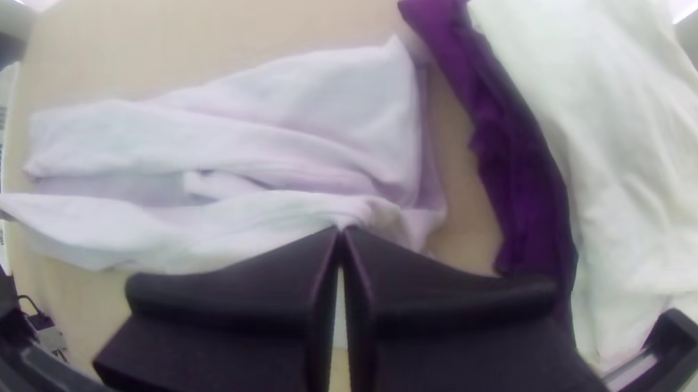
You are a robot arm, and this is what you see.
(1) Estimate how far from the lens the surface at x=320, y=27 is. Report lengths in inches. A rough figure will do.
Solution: 9in
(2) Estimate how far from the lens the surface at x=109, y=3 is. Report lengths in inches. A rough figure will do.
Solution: 11in
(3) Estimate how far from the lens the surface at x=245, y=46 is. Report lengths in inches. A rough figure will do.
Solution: 10in
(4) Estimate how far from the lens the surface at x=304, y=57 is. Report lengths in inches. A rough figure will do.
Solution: 8in
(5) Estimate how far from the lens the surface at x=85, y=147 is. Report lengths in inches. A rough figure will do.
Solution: 9in
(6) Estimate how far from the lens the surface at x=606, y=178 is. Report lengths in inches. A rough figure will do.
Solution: 5in
